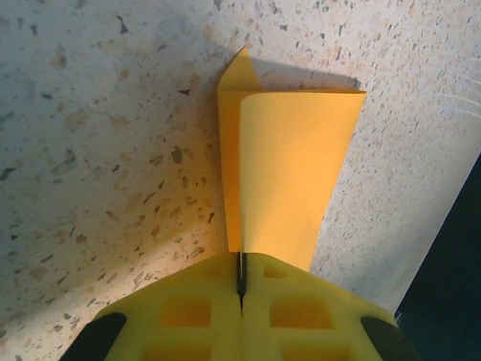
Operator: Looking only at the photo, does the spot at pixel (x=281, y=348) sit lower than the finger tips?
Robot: Yep.
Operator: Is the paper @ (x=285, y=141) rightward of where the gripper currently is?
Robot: Yep.
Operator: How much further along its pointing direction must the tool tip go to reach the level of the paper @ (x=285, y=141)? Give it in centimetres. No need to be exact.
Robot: Around 3 cm.
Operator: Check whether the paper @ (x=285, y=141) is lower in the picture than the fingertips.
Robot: Nope.
